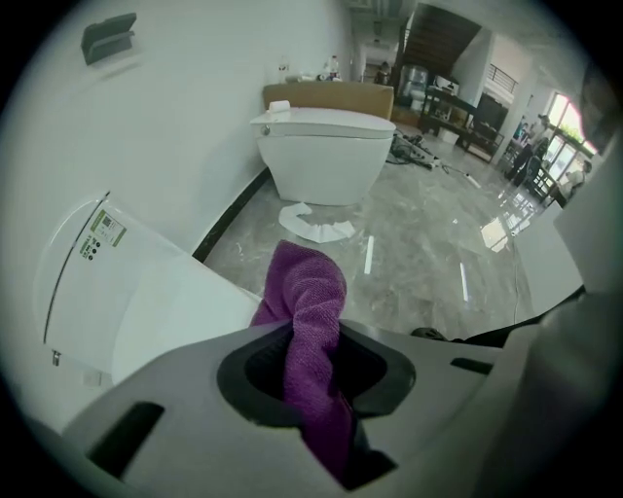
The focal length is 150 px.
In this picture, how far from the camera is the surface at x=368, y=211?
Approximately 86 centimeters.
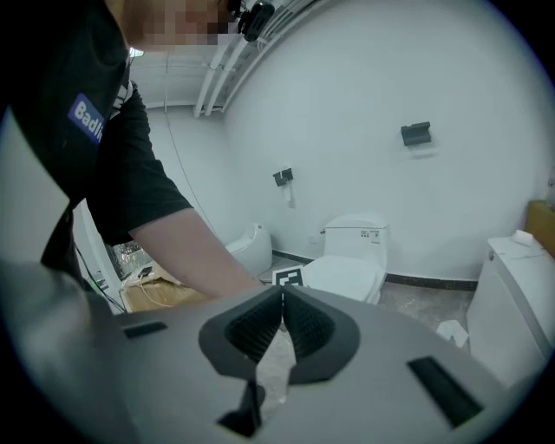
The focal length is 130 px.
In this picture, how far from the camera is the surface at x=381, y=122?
Approximately 58 centimeters.
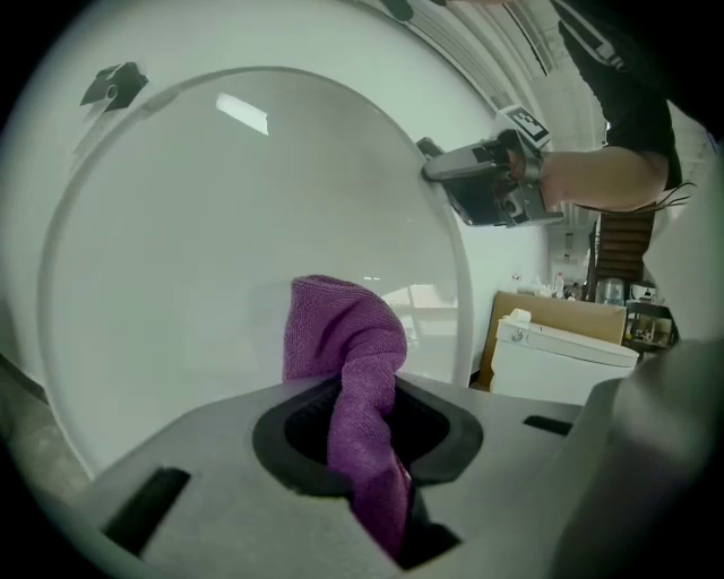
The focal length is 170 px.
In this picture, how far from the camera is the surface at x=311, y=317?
Approximately 10 centimeters.
